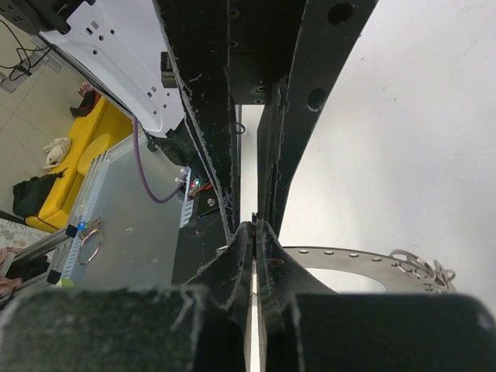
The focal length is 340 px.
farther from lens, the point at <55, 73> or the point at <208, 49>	The point at <55, 73>
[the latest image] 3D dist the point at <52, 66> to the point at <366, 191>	75.5 centimetres
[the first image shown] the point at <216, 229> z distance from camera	54.6 centimetres
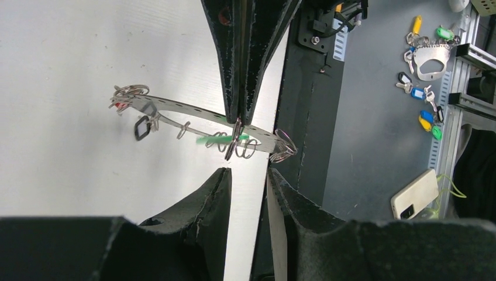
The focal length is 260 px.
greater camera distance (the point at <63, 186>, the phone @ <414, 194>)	The phone @ <414, 194>
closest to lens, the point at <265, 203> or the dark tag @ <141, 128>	The dark tag @ <141, 128>
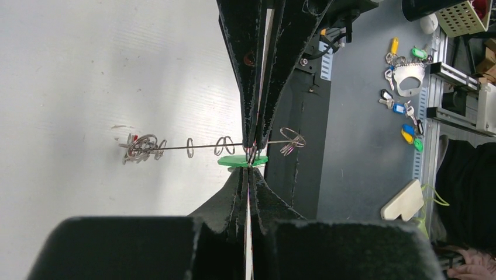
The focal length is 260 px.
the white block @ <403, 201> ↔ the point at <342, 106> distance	31.3 centimetres
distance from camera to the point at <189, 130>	37.8 centimetres
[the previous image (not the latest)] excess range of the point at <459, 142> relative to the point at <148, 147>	34.4 centimetres
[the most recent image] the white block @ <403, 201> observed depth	63.5 centimetres
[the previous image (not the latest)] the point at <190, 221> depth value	7.2 centimetres
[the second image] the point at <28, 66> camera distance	28.9 centimetres
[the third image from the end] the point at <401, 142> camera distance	43.2 centimetres
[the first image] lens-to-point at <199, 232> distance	56.6 centimetres
